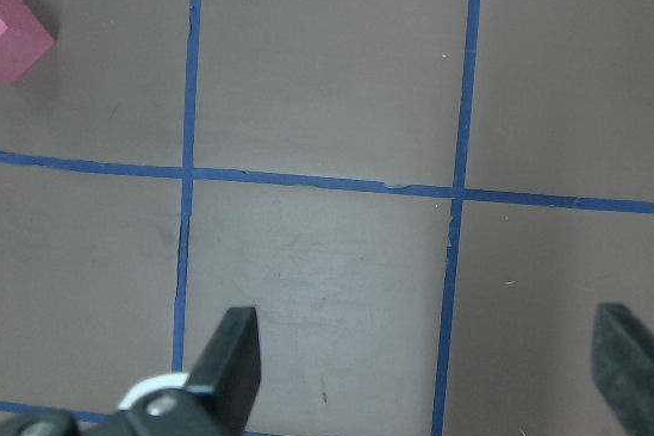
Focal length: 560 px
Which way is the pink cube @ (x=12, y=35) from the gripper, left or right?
left

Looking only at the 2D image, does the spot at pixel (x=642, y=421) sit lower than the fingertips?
yes

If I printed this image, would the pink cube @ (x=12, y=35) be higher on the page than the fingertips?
yes

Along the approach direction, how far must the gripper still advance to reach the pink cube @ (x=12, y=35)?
303 mm

